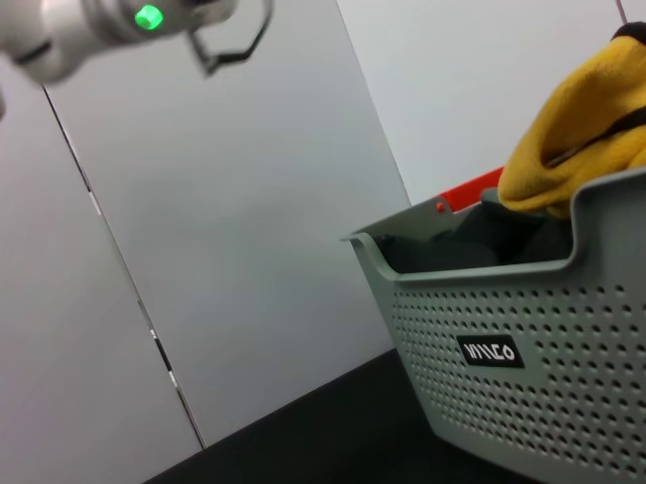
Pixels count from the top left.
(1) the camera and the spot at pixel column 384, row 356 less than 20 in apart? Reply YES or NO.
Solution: NO
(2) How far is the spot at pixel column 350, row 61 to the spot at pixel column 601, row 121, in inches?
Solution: approx 23 in
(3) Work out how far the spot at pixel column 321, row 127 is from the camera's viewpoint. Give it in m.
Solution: About 0.83 m.
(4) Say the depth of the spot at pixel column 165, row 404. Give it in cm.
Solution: 74 cm from the camera.
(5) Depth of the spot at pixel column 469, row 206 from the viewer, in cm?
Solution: About 59 cm from the camera.
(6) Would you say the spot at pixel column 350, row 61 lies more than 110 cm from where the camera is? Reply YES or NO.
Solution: NO
